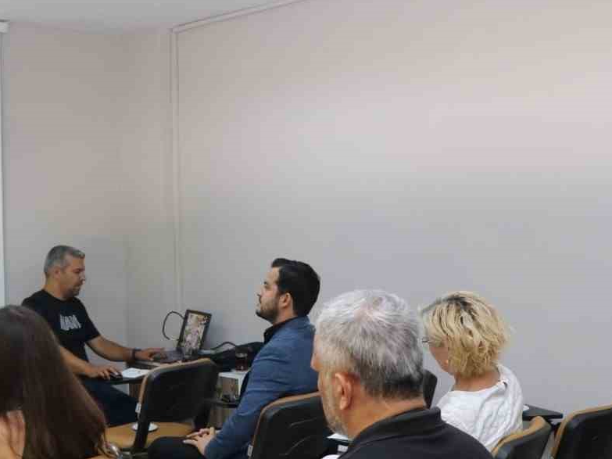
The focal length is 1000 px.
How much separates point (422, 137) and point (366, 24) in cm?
70

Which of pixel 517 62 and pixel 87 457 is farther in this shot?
pixel 517 62

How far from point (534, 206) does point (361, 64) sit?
127cm

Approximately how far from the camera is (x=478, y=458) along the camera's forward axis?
180 centimetres

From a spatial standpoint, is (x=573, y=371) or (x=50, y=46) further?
(x=50, y=46)

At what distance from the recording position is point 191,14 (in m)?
5.88

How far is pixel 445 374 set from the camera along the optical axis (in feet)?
15.7

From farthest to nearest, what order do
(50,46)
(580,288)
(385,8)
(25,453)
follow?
(50,46), (385,8), (580,288), (25,453)

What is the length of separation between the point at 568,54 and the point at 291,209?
6.05 feet

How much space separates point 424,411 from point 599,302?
259cm

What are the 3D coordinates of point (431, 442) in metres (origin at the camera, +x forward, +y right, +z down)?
(1.75, 0.22, 0.38)

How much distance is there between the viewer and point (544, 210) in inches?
171

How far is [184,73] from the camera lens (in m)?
6.21

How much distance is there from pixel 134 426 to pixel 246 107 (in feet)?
6.36

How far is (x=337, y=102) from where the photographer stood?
5.27 m

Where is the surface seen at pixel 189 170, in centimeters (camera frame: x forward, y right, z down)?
(617, -72, -36)

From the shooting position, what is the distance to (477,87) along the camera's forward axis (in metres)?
4.60

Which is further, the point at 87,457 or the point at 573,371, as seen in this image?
the point at 573,371

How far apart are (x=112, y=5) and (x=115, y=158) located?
1.22 metres

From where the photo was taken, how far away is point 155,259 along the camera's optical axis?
638 cm

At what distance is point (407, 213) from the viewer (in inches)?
193

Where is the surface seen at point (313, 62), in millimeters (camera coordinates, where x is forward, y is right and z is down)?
(5408, 36, -894)

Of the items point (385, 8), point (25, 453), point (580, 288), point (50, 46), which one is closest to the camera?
point (25, 453)
